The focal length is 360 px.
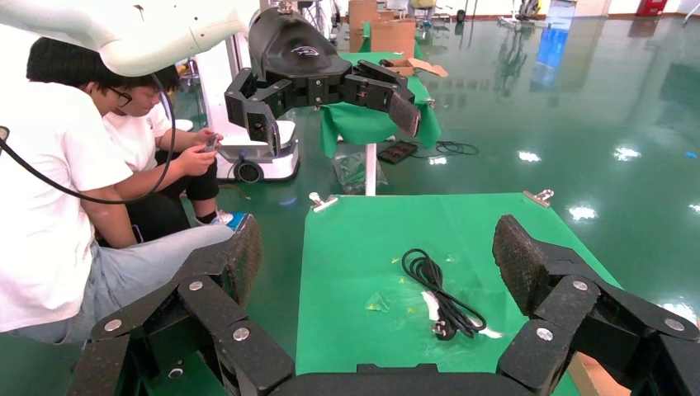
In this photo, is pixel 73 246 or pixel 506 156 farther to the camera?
pixel 506 156

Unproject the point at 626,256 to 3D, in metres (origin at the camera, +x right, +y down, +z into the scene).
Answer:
(1.338, 0.264, 1.738)

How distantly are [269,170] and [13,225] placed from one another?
1757mm

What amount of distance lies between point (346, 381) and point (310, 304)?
0.599 metres

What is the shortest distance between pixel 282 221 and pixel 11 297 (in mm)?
1440

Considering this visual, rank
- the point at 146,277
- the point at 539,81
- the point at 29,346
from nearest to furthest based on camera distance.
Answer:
1. the point at 146,277
2. the point at 29,346
3. the point at 539,81

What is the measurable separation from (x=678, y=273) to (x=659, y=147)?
62.92 inches

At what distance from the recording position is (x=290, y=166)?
2.466m

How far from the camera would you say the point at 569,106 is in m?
3.440

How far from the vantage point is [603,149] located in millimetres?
2702

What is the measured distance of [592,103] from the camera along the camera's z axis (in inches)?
137.06

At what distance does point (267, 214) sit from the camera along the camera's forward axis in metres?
2.206

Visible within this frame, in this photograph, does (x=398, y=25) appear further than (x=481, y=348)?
Yes

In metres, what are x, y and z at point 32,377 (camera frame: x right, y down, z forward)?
(-1.164, 0.639, 1.302)

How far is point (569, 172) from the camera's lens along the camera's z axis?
2.430 meters

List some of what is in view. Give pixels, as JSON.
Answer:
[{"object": "power cord", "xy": [441, 292]}]

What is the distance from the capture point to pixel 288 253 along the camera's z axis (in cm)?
192.9

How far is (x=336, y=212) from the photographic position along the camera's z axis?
88.8cm
